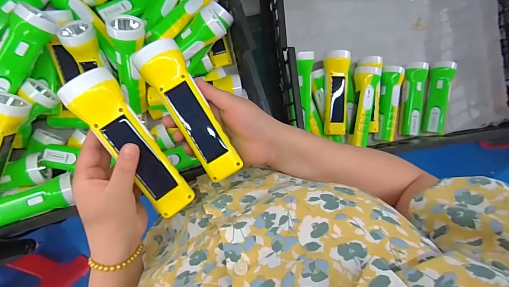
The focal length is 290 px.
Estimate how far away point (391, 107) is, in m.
0.665
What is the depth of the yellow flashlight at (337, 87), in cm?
61.6
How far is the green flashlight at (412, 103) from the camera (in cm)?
70.8
